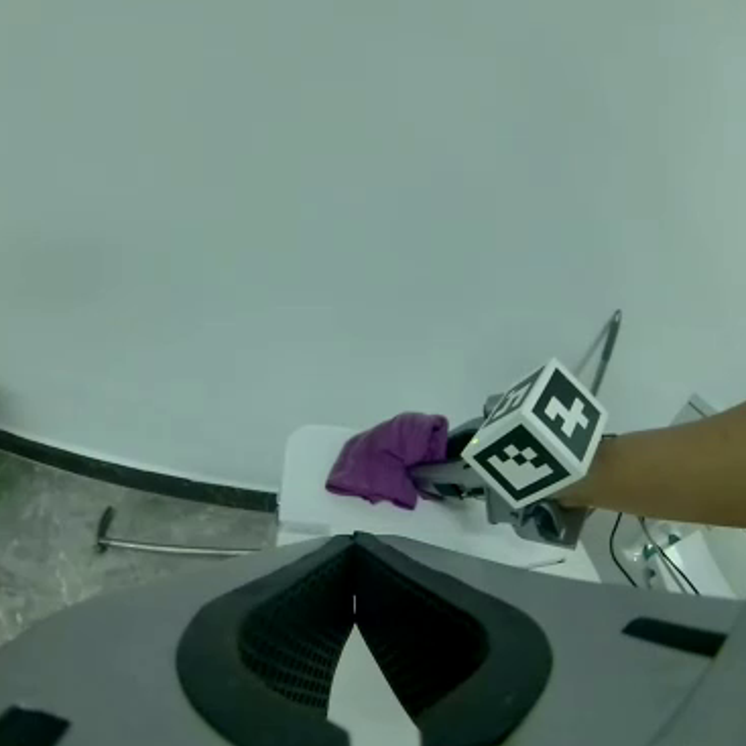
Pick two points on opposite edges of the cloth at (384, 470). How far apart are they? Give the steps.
True size ≈ 9.5 cm
Endpoints: (378, 500), (397, 417)
Size in pixels = √((397 - 378)² + (500 - 417)²) = 85 px
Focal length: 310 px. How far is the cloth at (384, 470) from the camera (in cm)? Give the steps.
Distance from the camera = focal length × true size / size in pixels = 310 × 9.5 / 85 = 34.6 cm
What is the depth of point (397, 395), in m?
0.653
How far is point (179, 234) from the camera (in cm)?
45.4
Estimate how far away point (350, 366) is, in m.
0.610
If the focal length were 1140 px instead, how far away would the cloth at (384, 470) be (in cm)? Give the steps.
Distance from the camera = focal length × true size / size in pixels = 1140 × 9.5 / 85 = 127.4 cm
